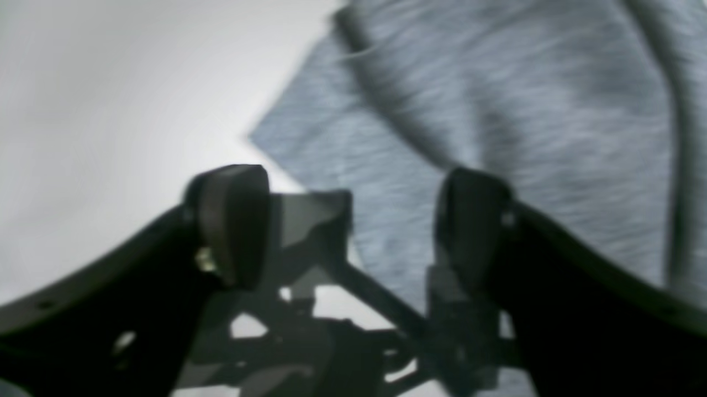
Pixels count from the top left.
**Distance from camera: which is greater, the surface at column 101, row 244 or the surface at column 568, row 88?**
surface at column 568, row 88

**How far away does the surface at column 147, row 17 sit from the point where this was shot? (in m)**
0.098

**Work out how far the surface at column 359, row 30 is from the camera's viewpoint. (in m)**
0.114

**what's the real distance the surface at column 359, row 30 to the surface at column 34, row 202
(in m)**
0.125

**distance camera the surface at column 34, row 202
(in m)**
0.095

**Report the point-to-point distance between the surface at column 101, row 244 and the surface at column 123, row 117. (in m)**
0.043

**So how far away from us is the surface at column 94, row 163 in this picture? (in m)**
0.098

